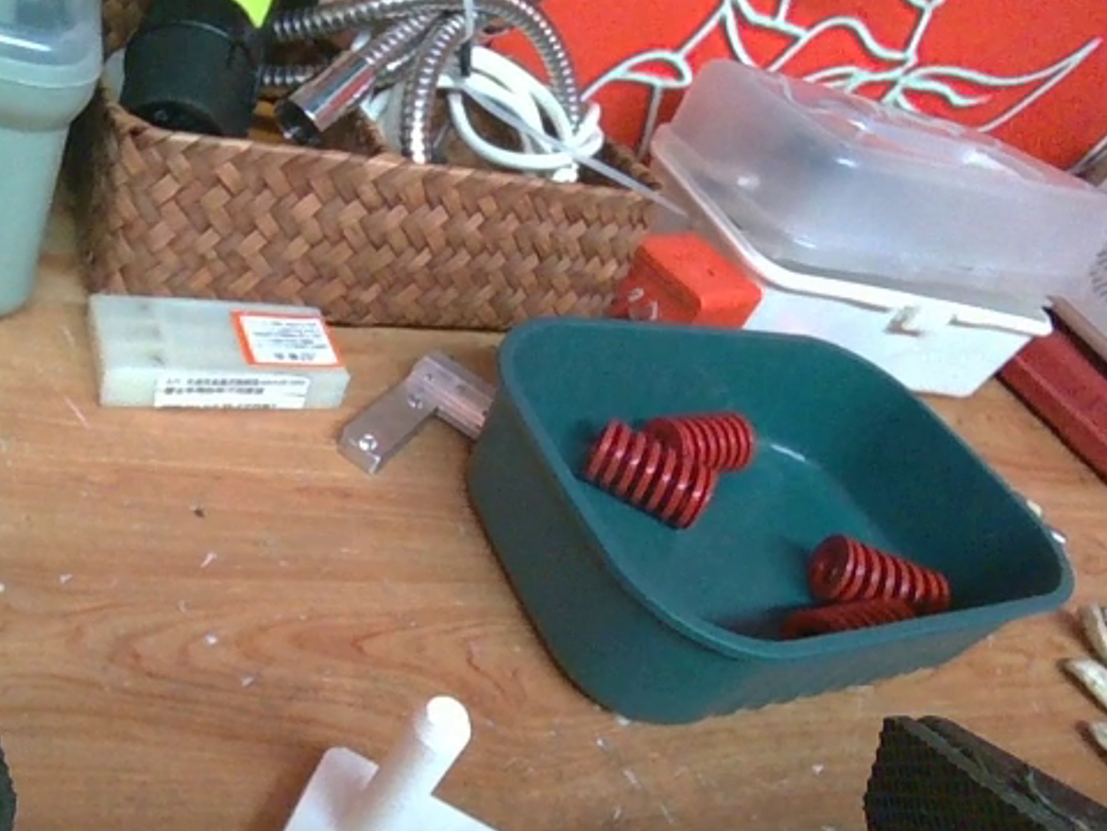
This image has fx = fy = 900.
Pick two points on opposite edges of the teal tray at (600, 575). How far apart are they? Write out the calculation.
Real span ≈ 24.9 cm
Edge pixels: (475, 509), (1066, 556)
Span in the image = √((1066 − 475)² + (556 − 509)²) = 593 px
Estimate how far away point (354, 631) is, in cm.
30.0
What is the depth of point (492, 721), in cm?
29.3
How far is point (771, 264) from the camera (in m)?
0.48
